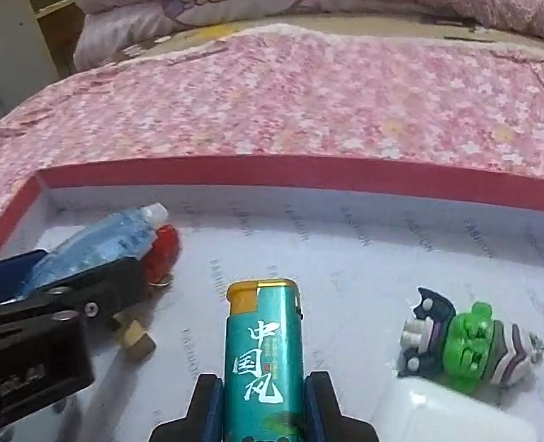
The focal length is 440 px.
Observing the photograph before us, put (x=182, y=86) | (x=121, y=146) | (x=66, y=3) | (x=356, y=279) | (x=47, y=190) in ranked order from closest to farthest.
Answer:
1. (x=356, y=279)
2. (x=47, y=190)
3. (x=121, y=146)
4. (x=182, y=86)
5. (x=66, y=3)

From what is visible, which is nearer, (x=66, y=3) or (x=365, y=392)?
(x=365, y=392)

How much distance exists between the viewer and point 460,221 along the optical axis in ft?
0.55

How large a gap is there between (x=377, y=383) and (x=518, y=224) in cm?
8.6

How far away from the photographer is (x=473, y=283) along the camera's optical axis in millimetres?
154

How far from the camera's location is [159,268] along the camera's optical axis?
186 millimetres

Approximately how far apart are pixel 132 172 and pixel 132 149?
9.8 cm

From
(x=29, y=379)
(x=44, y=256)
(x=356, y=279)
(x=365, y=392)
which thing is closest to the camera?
(x=29, y=379)

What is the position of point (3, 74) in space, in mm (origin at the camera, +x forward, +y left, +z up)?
(1294, 951, 560)

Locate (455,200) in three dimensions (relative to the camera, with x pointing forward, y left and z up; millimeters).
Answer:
(164, -73, 9)

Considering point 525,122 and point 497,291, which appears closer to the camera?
point 497,291

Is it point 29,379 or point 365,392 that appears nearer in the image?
point 29,379

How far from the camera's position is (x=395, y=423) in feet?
0.36

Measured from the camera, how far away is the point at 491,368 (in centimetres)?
11.8

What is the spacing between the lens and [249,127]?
0.943ft

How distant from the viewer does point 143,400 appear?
15.0cm

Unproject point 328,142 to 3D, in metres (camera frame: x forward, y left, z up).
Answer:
(0.251, -0.033, 0.046)

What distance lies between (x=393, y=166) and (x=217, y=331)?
9.5 centimetres

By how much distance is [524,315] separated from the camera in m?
0.14

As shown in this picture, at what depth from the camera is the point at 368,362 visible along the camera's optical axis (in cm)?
14.3

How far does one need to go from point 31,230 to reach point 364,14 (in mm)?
541

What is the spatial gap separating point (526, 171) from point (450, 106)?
0.10 metres

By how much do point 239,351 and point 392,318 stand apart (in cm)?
6.4
